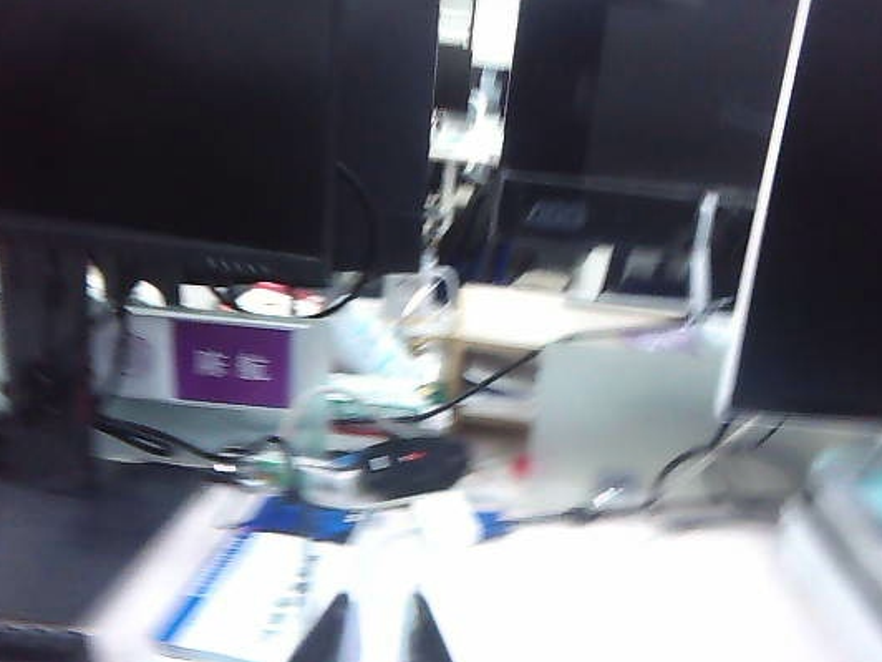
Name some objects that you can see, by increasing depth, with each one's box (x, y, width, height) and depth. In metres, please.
blue plastic object: [240, 496, 118, 47]; 0.629 m
black cable: [93, 413, 137, 50]; 0.708 m
black cable: [647, 420, 86, 86]; 0.724 m
black cable: [502, 496, 272, 32]; 0.729 m
black cable: [308, 163, 73, 156]; 0.748 m

